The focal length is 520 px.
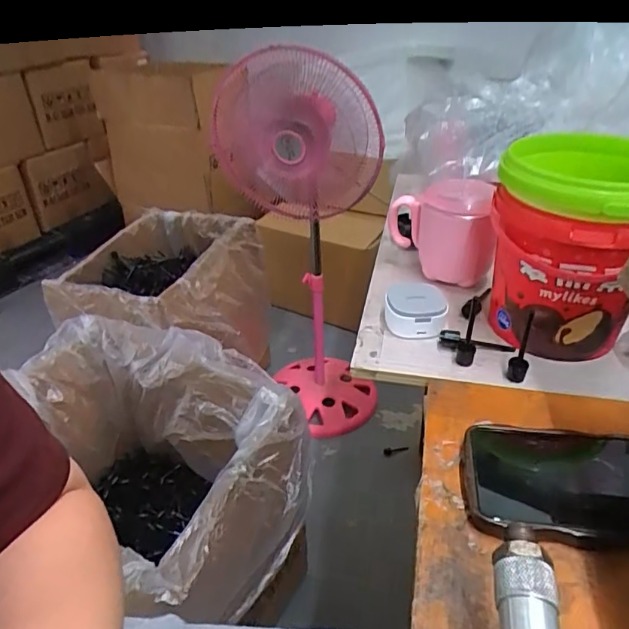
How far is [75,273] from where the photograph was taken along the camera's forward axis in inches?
46.43

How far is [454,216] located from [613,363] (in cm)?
18.5

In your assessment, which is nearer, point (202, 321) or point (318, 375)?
point (202, 321)

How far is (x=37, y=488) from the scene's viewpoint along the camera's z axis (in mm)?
273

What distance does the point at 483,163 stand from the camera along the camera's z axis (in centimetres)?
55.0

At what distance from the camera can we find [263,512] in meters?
0.658

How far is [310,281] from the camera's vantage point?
1275 mm

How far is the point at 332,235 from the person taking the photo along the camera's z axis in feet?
5.795

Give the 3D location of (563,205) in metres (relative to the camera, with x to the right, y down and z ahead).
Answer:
(0.172, -0.075, 0.361)

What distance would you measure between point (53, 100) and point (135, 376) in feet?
5.796

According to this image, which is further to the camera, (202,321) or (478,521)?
(202,321)

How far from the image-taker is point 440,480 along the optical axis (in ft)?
1.101

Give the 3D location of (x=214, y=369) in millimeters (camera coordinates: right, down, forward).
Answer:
(-152, 83, 802)

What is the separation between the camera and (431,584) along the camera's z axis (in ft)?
0.923

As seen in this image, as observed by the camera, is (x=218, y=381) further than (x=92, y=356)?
No

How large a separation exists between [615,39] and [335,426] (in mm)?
1013

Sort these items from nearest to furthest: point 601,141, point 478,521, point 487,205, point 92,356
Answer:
point 478,521 → point 601,141 → point 487,205 → point 92,356

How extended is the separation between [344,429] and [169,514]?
0.520 m

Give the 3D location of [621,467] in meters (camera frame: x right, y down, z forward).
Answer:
(0.281, 0.140, 0.480)

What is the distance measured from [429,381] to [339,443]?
944mm

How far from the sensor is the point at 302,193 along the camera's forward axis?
3.597ft

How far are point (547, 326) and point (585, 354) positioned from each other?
4.5 cm

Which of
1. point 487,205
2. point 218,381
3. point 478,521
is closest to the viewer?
point 478,521
